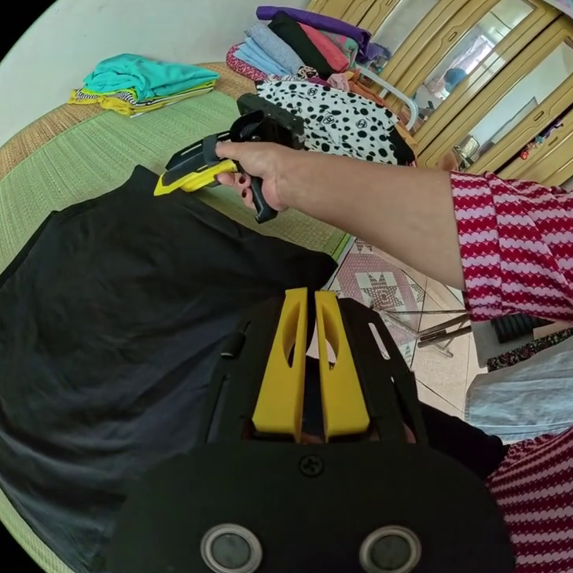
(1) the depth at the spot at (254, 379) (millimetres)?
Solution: 74 mm
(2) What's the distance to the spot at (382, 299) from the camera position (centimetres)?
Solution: 104.3 cm
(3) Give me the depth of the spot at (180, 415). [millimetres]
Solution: 177 mm
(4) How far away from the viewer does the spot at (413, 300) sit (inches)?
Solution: 44.3 in
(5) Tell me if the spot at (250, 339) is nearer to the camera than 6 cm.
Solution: nope
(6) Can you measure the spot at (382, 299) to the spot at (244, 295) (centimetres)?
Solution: 96.0 cm
